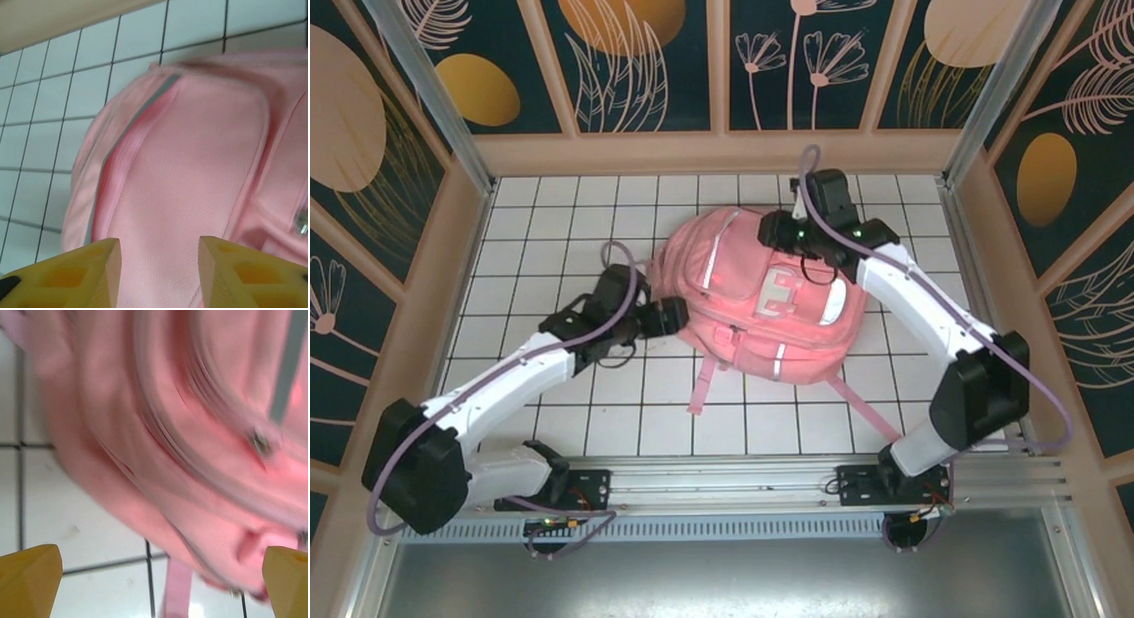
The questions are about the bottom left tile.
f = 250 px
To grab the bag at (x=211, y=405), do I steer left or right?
right
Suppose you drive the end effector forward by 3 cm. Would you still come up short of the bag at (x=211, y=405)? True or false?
true
